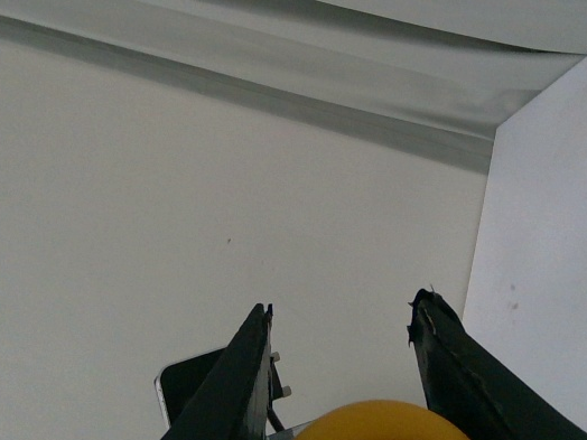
Which one is more distant from the lens: pixel [564, 94] or pixel [532, 1]?
Answer:
pixel [564, 94]
Which has more distance from the camera: pixel [542, 198] or pixel [272, 230]?
Answer:
pixel [272, 230]
What's the depth to pixel [263, 0]? Report lengths in centimetres. No need to be exact. Write numbers in words.
Answer:
fifty-seven centimetres
Which sits in front relative to the camera, pixel [515, 352] or pixel [379, 139]?
Answer:
pixel [515, 352]
